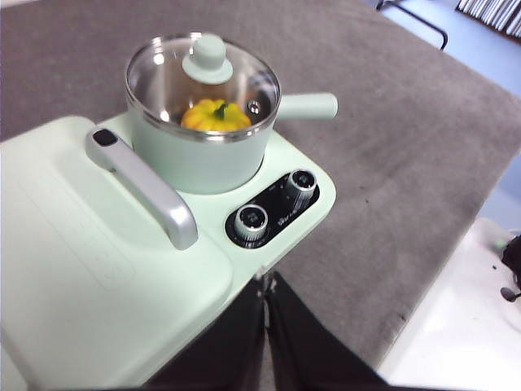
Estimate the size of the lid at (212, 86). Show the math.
Physical size: about 15.4 cm
Edges: (125, 81), (279, 90)
Size in the image = sqrt((279 - 125)^2 + (90 - 81)^2) = 154 px
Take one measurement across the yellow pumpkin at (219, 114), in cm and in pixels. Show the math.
Physical size: about 6.7 cm
Edges: (184, 113), (246, 116)
Size in the image = sqrt((246 - 184)^2 + (116 - 113)^2) = 62 px
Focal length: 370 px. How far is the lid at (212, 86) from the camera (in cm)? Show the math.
Depth = focal length * physical size / size in the image = 370 * 15.4 / 154 = 37.0 cm
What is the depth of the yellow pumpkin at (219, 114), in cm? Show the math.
Depth = focal length * physical size / size in the image = 370 * 6.7 / 62 = 40.0 cm
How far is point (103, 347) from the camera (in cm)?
27.0
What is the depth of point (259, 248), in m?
0.379
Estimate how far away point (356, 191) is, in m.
0.533
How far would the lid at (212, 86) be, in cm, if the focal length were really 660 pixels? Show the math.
Depth = focal length * physical size / size in the image = 660 * 15.4 / 154 = 66.0 cm
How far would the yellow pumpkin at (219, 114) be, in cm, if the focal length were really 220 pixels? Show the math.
Depth = focal length * physical size / size in the image = 220 * 6.7 / 62 = 23.8 cm
